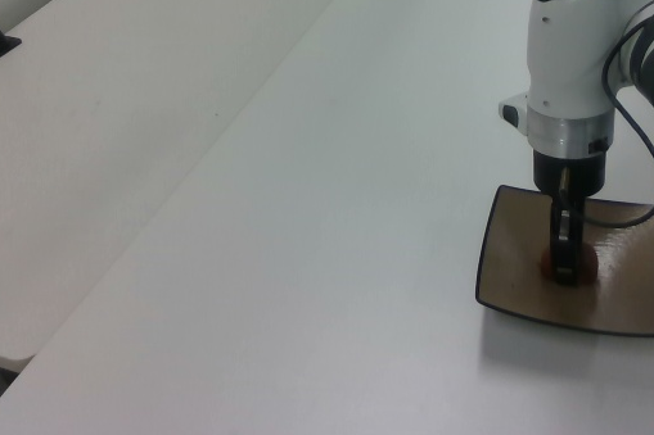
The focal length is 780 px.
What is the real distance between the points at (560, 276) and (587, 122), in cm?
20.8
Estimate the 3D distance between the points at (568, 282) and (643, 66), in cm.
28.6
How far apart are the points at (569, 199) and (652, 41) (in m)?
0.193
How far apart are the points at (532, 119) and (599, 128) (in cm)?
6.6
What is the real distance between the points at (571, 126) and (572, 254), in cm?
14.8
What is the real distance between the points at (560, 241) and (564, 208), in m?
0.036
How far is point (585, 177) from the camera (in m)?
0.809
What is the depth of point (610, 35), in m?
0.736
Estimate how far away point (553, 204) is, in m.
0.860
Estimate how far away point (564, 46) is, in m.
0.735
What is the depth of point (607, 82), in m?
0.763
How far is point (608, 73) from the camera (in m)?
0.753
